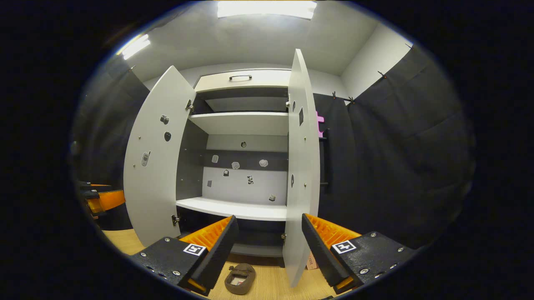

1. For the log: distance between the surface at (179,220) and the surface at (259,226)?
45.0 centimeters
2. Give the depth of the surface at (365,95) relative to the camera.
85.6 centimeters
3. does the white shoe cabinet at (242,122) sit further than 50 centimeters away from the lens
yes
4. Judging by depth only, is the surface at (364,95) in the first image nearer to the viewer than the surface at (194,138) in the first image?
no
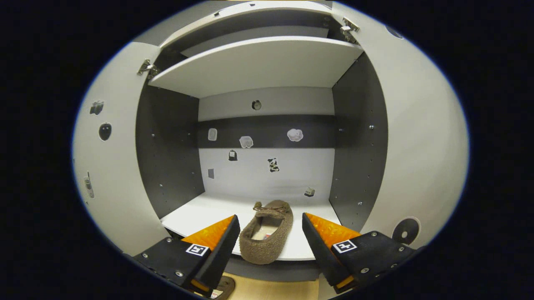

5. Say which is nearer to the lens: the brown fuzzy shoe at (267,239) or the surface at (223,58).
the brown fuzzy shoe at (267,239)
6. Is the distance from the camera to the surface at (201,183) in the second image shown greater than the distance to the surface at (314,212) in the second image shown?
yes
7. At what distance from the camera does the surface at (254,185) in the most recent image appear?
48.6 centimeters
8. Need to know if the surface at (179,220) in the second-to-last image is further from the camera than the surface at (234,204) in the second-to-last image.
no
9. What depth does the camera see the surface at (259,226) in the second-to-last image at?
66.9 centimeters
